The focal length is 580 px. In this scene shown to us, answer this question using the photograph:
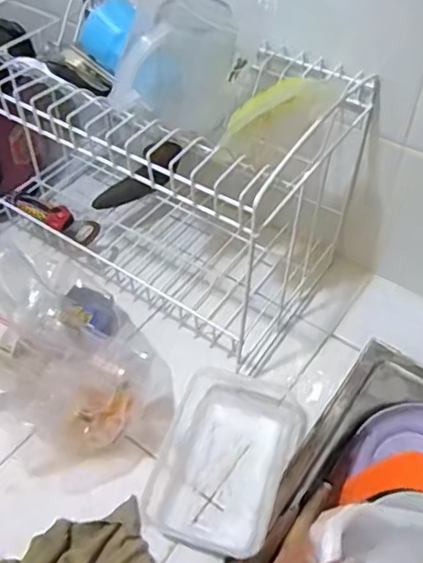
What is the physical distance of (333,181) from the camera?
29.46 inches

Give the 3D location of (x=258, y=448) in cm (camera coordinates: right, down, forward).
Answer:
(5.3, 18.1, 64.9)

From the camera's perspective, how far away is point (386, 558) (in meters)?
0.455

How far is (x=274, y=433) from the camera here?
65.9 cm

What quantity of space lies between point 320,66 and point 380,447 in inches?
17.84

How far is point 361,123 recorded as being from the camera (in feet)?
2.100

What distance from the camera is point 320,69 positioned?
606 mm

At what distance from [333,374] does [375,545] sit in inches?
9.83

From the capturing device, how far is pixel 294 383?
691mm

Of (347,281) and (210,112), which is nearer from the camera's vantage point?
(210,112)

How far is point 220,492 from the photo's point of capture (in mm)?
622

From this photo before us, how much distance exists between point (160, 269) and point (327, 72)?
1.170 ft

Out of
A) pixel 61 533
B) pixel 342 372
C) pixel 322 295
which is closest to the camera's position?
pixel 61 533

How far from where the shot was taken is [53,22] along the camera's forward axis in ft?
2.447

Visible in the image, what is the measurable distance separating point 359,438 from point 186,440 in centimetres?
20.1

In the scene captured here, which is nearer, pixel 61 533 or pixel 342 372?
pixel 61 533

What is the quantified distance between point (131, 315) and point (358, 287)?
0.314m

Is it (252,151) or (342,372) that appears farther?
(342,372)

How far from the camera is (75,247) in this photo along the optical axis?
0.768 metres

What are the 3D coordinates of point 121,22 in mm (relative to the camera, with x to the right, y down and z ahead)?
(-101, -292, 627)

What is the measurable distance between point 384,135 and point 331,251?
0.206 meters

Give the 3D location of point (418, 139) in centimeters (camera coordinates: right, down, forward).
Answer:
(23.2, -16.0, 62.1)

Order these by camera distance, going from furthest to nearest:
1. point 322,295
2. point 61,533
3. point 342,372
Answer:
1. point 322,295
2. point 342,372
3. point 61,533
